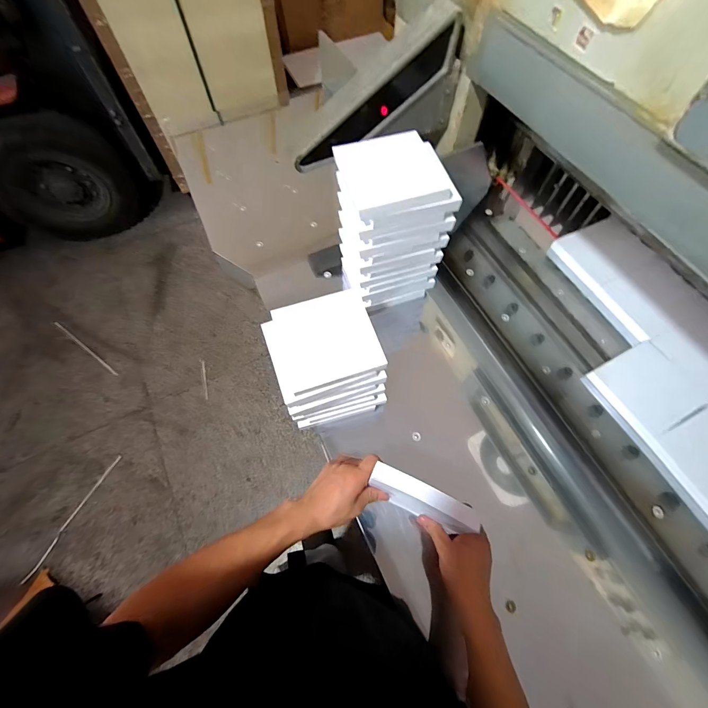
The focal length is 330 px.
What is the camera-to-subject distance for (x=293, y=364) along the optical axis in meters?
0.528

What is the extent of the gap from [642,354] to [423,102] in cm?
67.3

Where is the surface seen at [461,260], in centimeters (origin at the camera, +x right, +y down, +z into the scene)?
(36.3, -31.3, 112.1)

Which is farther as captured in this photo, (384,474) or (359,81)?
(359,81)

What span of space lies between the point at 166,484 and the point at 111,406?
48.7 cm

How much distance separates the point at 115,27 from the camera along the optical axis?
1.294 meters

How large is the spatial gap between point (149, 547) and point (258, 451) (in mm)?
511

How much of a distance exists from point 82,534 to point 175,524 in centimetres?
34.2

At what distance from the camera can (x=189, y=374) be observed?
1656 mm

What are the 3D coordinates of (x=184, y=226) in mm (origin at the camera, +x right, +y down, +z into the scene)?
(-1053, -794, 2066)

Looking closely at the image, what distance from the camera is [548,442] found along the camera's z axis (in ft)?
3.234

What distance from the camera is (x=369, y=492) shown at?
0.505m

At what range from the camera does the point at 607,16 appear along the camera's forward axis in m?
0.426

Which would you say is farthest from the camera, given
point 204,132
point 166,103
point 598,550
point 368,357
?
point 204,132

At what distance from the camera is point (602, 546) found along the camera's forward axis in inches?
36.82

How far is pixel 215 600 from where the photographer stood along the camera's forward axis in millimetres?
388

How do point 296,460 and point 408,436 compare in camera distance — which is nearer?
point 296,460

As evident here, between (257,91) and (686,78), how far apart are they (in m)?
1.845

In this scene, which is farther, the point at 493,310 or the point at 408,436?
the point at 408,436

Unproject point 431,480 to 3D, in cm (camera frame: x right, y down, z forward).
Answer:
(36.9, 60.4, 159.2)

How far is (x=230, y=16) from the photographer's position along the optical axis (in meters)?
1.429

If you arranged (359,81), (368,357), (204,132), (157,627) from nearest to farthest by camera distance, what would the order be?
(157,627)
(368,357)
(359,81)
(204,132)

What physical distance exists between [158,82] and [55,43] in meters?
0.355
